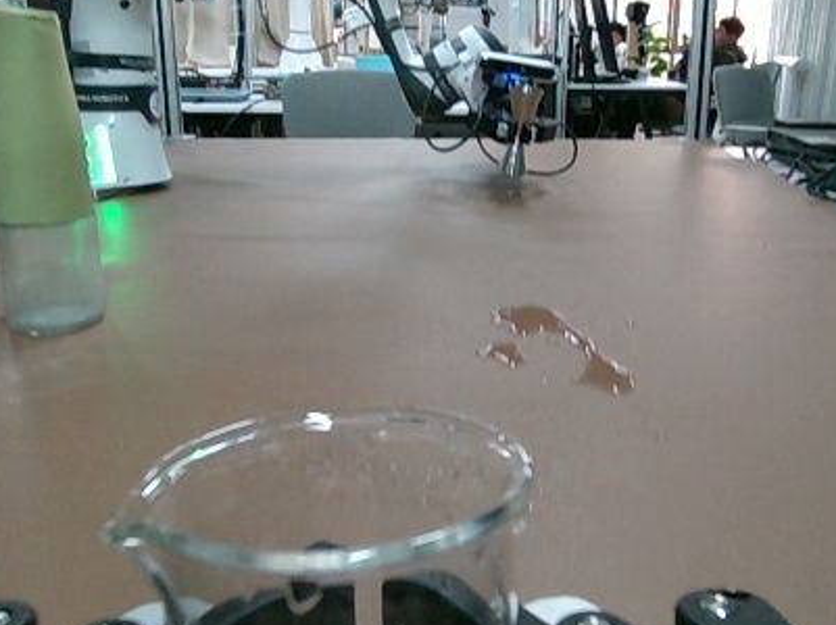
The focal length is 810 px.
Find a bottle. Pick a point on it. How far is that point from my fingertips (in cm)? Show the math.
Where the fingertips would meet: at (374, 551), depth ~ 16.4 cm
Bottle: at (40, 171), depth ~ 56.7 cm
Ahead = object depth - fingertip depth = 56.7 - 16.4 = 40.3 cm
Right of the fingertips ~ -26.2 cm
Down from the fingertips ~ -12.0 cm
Straight-line distance = sqrt(ahead**2 + right**2 + down**2) = sqrt(40.3**2 + (-26.2)**2 + (-12.0)**2) = 49.5 cm
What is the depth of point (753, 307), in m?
0.662
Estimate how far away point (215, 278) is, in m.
0.747
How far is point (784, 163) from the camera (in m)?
1.433
